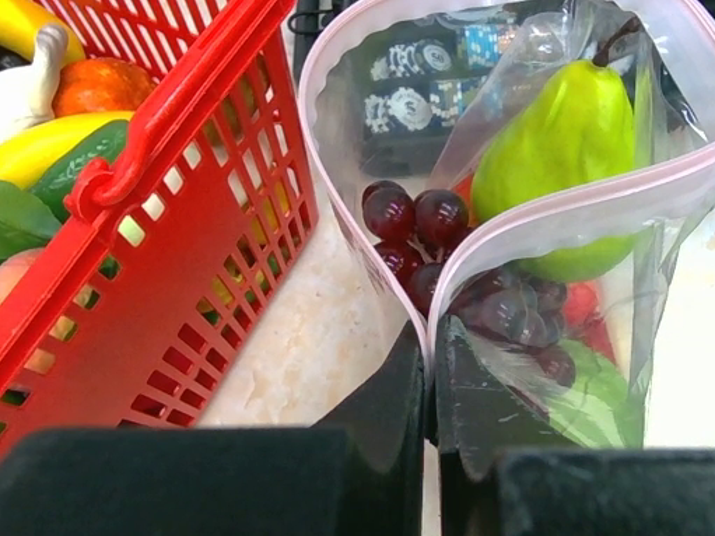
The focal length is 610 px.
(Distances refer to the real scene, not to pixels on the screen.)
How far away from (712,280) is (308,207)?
305 mm

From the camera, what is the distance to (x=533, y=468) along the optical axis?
0.03 metres

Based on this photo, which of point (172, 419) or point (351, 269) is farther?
point (351, 269)

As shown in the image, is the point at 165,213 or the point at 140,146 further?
the point at 165,213

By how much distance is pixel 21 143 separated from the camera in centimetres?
35.5

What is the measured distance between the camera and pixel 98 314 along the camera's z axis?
28.6 cm

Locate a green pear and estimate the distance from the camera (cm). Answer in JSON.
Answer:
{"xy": [561, 140], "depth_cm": 20.4}

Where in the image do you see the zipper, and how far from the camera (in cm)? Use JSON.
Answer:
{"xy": [595, 198], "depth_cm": 12.6}

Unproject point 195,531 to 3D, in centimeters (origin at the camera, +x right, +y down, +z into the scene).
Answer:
(-0.8, 1.4, 3.3)

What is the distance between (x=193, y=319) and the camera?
369 millimetres

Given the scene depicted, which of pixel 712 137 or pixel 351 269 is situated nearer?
pixel 712 137

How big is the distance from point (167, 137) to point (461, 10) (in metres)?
0.13

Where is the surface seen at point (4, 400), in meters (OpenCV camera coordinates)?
(-0.147, 0.056, 0.274)

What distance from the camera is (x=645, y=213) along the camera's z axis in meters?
0.13

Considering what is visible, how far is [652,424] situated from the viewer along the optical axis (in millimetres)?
388

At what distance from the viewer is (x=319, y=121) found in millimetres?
186

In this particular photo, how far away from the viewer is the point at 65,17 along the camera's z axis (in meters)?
0.44

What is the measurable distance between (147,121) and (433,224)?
0.12 m

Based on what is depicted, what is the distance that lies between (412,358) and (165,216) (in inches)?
8.45
